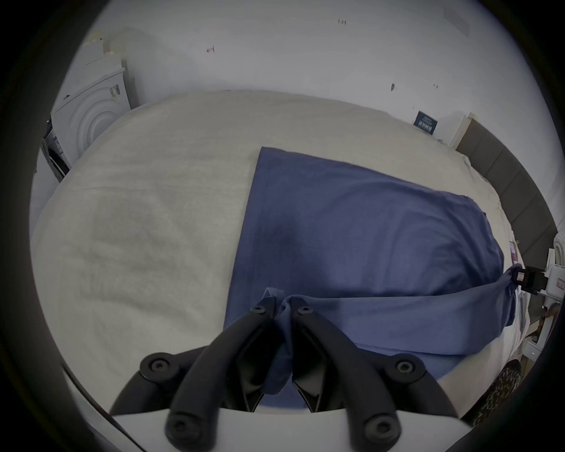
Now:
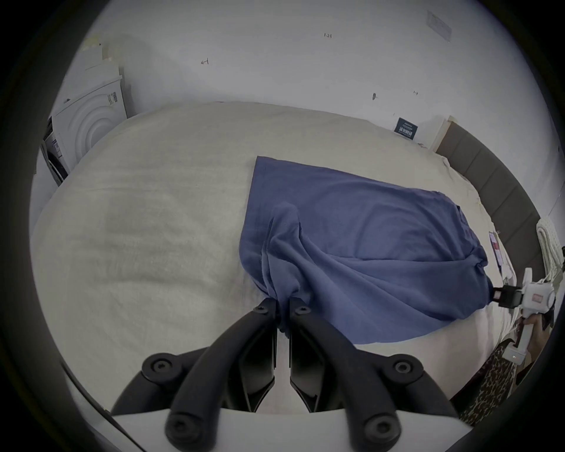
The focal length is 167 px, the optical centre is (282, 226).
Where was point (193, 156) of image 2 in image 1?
[188, 149]
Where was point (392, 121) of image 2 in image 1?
[411, 115]
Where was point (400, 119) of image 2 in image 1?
[419, 113]
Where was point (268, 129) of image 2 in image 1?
[278, 117]
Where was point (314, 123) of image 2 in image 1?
[330, 112]
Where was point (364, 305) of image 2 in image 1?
[386, 345]
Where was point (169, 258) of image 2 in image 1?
[150, 277]
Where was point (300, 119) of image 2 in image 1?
[314, 107]
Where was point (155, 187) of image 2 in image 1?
[143, 186]
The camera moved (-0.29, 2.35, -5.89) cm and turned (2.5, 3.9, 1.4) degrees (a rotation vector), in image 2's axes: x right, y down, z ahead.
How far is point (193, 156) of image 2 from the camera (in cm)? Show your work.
Match in image 1: (188, 149)
Lens distortion: too large to triangulate
Estimated depth ≈ 31.9 cm
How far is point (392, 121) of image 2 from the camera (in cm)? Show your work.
Match in image 1: (411, 115)
Lens distortion: too large to triangulate
Estimated depth ≈ 78.4 cm
